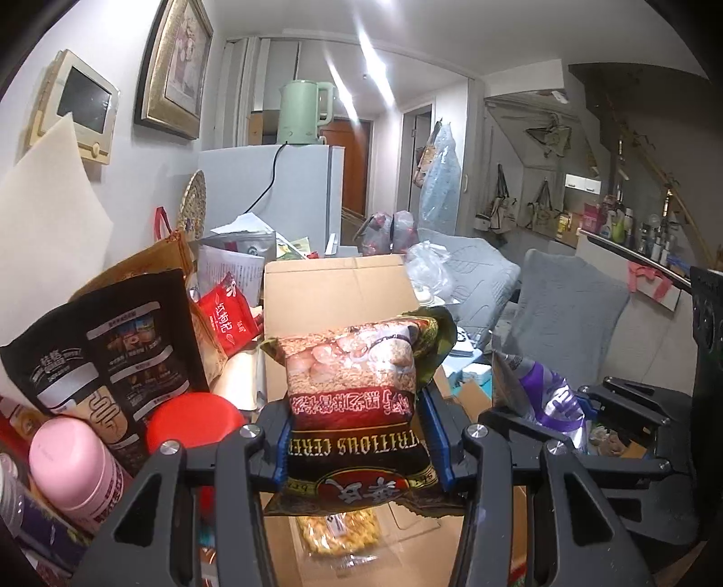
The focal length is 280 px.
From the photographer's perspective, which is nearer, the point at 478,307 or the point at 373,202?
the point at 478,307

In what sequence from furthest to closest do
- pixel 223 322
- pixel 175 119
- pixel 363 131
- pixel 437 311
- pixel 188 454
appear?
pixel 363 131 → pixel 175 119 → pixel 223 322 → pixel 437 311 → pixel 188 454

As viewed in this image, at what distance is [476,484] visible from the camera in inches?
2.24

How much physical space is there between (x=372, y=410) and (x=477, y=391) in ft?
0.903

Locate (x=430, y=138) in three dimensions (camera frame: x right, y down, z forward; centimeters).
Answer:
(61.6, -145.7, 204.0)

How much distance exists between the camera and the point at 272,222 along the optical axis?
88.7 centimetres

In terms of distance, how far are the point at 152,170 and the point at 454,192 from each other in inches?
75.57

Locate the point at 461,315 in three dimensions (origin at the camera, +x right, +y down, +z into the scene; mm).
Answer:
(277, 26, 723)

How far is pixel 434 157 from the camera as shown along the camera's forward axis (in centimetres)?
198.1

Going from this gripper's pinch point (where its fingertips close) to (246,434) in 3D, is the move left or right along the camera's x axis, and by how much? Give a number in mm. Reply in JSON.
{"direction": "left", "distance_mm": 35}

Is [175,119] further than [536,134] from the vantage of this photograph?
No

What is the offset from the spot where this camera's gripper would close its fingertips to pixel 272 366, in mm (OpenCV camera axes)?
(-105, 38, 188)

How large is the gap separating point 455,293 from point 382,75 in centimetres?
221.1

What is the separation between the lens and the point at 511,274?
590 mm

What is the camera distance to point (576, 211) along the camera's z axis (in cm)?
195.0

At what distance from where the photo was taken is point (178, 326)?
0.239 metres

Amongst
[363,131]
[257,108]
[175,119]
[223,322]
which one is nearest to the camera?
[223,322]

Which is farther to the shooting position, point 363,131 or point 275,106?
point 363,131

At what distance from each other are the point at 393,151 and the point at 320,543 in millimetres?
3412

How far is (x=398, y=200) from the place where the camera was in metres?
3.016

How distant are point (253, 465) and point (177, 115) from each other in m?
0.903

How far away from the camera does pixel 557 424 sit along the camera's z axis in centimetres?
10.9

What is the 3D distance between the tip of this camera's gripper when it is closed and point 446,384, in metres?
0.251

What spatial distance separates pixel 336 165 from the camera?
87.7cm

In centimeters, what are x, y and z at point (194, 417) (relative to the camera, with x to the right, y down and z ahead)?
(-14.6, 9.8, 19.9)

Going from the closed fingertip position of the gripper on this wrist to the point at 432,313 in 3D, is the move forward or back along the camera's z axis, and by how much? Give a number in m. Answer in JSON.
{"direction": "back", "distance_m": 0.020}

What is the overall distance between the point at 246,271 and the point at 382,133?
11.200 feet
